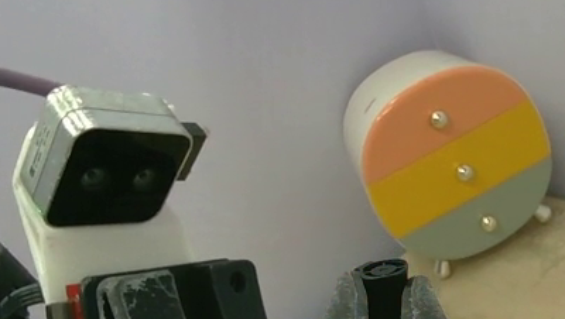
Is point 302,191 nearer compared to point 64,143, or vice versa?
point 64,143

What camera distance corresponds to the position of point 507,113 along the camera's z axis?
2.277ft

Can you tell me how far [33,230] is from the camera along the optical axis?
0.21 metres

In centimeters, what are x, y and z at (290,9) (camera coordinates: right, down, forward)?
(1.4, -18.9, 80.8)

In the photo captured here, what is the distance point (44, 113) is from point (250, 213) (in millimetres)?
622

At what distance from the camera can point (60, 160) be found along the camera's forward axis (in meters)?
0.20

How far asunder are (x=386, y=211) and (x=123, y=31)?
1.172 ft

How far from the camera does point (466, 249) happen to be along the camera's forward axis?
29.21 inches

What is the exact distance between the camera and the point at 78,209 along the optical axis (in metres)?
0.21

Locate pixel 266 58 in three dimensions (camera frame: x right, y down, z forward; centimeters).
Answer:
(-1.6, -12.6, 80.5)

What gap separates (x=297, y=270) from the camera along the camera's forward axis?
860mm

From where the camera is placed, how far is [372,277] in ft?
0.44

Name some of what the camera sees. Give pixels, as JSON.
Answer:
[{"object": "cap", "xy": [383, 302]}]

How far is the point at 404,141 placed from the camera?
2.291ft

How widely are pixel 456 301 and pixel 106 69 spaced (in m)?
0.49

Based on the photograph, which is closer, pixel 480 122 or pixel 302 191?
pixel 480 122

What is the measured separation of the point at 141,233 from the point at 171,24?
560mm

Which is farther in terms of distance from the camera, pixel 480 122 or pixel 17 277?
pixel 480 122
